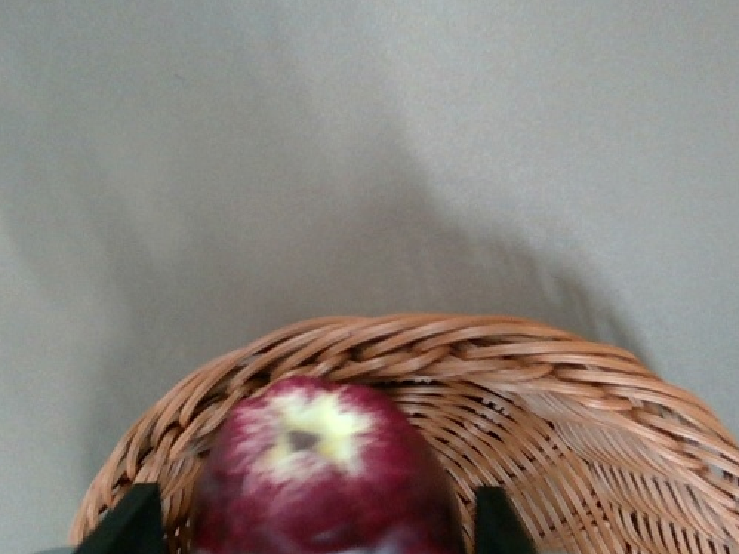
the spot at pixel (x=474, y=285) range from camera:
0.213 metres
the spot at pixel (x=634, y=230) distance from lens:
0.208 metres
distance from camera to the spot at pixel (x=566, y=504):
0.215 metres
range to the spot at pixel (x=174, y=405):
0.154 metres
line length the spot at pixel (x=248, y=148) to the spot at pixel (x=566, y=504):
0.177 metres
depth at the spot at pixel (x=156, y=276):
0.214 metres
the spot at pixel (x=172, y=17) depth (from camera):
0.194 metres
